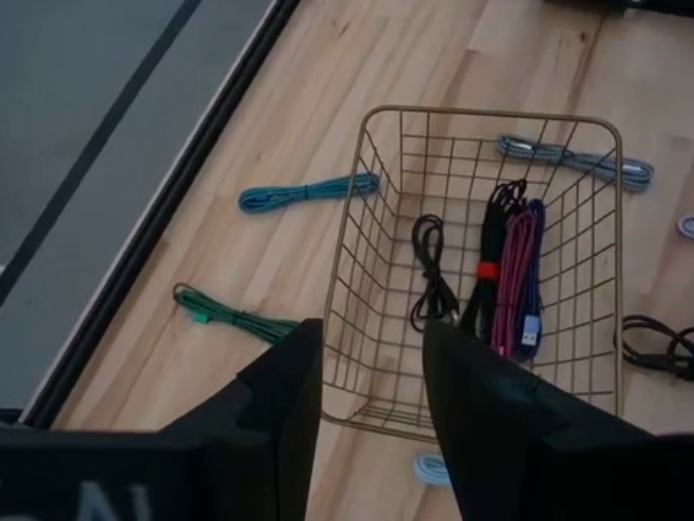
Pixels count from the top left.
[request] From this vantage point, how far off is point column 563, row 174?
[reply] 52.2 cm from the camera.
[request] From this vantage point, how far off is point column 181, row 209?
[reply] 57.3 cm from the camera.
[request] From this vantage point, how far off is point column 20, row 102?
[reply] 183.8 cm from the camera.
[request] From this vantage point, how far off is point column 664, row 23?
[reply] 56.8 cm from the camera.
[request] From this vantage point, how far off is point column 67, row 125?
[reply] 176.0 cm from the camera.
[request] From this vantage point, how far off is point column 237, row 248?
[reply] 54.5 cm from the camera.
